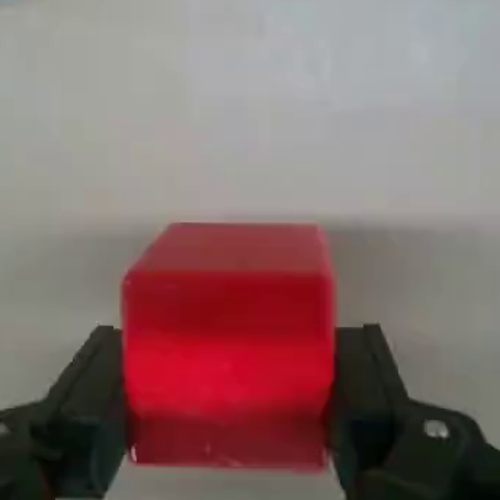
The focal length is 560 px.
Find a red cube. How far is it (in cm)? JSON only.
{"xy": [227, 303], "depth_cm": 11.6}
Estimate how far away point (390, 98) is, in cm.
21.4
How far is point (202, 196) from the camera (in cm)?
22.0
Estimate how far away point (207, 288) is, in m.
0.116
